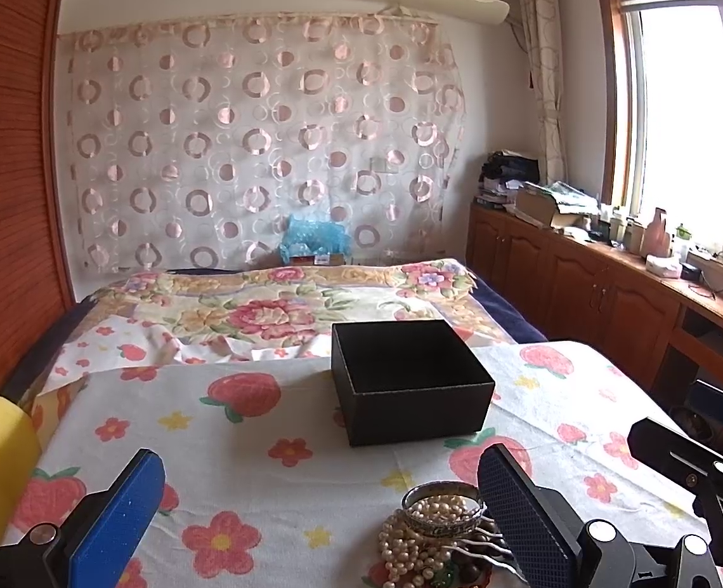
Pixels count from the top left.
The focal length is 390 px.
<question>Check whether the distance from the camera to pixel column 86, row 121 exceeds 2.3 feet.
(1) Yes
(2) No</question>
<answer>1</answer>
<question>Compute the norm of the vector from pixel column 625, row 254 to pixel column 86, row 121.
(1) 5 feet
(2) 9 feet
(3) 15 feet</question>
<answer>2</answer>
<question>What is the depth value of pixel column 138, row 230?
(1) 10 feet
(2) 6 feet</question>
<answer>2</answer>
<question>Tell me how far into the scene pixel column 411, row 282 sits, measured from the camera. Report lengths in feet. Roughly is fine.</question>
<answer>5 feet</answer>
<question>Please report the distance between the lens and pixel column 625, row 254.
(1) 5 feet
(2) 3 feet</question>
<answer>1</answer>
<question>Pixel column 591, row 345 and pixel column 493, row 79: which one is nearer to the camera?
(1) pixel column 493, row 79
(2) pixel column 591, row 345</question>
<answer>2</answer>
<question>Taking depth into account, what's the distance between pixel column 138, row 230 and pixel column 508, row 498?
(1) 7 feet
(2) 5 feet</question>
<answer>1</answer>
